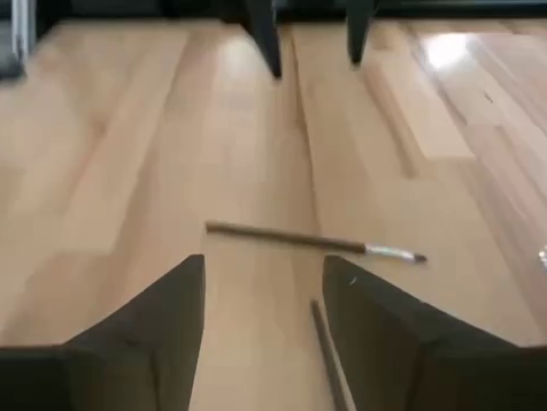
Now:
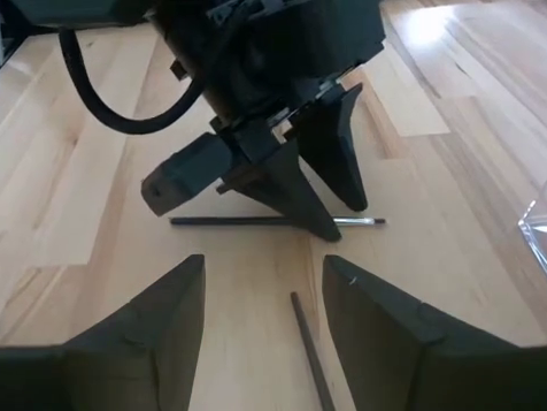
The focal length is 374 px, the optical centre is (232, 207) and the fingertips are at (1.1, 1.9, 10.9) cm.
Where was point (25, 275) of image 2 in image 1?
[49, 259]
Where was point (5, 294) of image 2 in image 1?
[27, 274]
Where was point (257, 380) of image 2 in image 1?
[274, 384]
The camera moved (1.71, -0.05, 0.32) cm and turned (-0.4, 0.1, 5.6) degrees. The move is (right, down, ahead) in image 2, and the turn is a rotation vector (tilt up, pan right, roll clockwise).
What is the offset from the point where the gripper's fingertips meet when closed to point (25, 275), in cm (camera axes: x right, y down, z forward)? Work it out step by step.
Match in image 1: (49, 259)
Lens distortion: small
Corrected for the turn = (49, 259) rotated by (0.4, -0.1, -5.6) degrees = (54, 274)
Disparity in x = 54 - 25 = 29 px
Pixels from centre = 54 - 232 = -178 px
Depth = (focal length · move right - pixels from centre · move ahead) / disparity = (374 · 1.71 - (-178) · 0.32) / 29 = (639.54 - (-56.96)) / 29 = 696.5 / 29 = 24.0 cm
Right of the camera = (x - centre x) · depth / focal length = (25 - 232) · 24.0 / 374 = -13.3 cm
Down from the camera = (y - centre y) · depth / focal length = (275 - 207) · 24.0 / 374 = 4.4 cm
Offset = (right, down, depth) - fingertips = (-13.3, 4.4, 24.0) - (1.1, 1.9, 10.9) = (-14.4, 2.5, 13.1) cm
If I closed now, would that point be between the fingertips? no
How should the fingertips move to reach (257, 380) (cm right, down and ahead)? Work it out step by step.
Match in image 1: (274, 384)
Lens distortion: small
Corrected for the turn = (274, 384) rotated by (0.4, -0.1, -5.6) degrees = (290, 376)
Disparity in x = 290 - 257 = 33 px
Pixels from centre = 290 - 232 = 58 px
Depth = (focal length · move right - pixels from centre · move ahead) / disparity = (374 · 1.71 - 58 · 0.32) / 33 = (639.54 - 18.56) / 33 = 620.98 / 33 = 18.8 cm
Right of the camera = (x - centre x) · depth / focal length = (257 - 232) · 18.8 / 374 = 1.3 cm
Down from the camera = (y - centre y) · depth / focal length = (380 - 207) · 18.8 / 374 = 8.7 cm
Offset = (right, down, depth) - fingertips = (1.3, 8.7, 18.8) - (1.1, 1.9, 10.9) = (0.2, 6.8, 7.9) cm
If I closed now, would that point be between the fingertips? no
